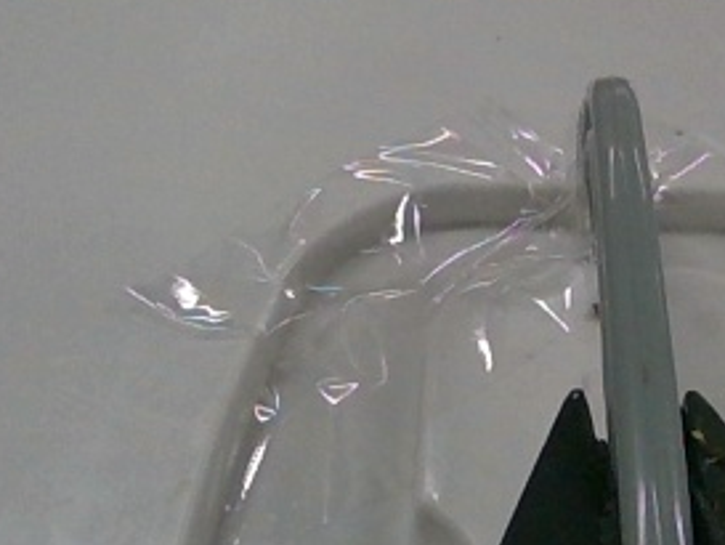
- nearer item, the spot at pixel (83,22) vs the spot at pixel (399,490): The spot at pixel (399,490).
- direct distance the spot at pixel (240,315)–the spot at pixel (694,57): 90 mm.
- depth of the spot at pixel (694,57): 177 mm.
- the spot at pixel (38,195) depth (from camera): 163 mm.
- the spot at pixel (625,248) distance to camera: 100 mm.
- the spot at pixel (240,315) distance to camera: 147 mm.
